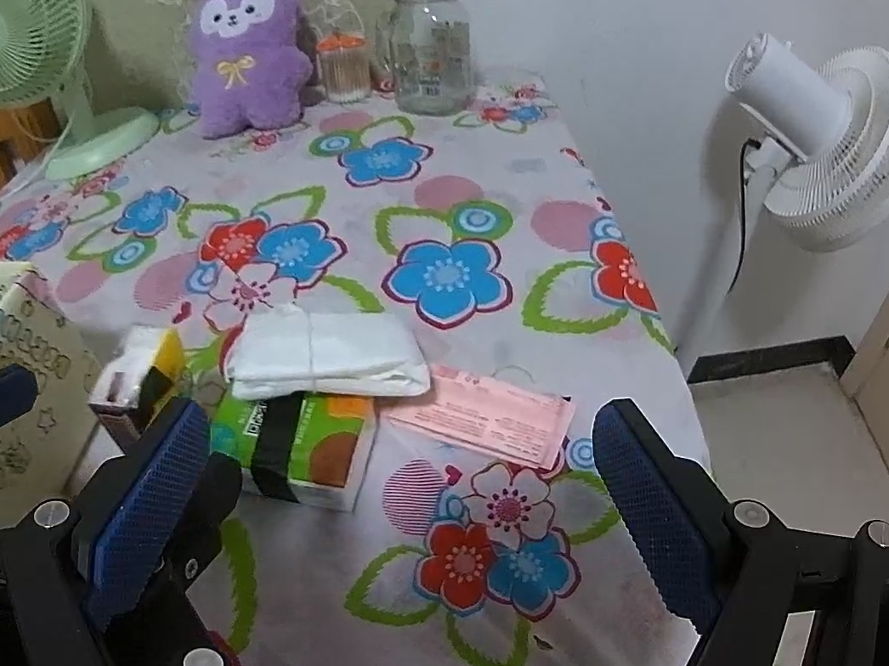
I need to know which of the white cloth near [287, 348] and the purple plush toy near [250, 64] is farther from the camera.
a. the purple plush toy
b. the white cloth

a

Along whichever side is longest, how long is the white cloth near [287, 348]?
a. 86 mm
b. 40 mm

a

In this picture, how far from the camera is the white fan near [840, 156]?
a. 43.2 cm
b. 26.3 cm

a

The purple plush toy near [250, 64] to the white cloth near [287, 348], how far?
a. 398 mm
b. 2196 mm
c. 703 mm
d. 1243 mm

a

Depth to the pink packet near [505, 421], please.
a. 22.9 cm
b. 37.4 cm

a

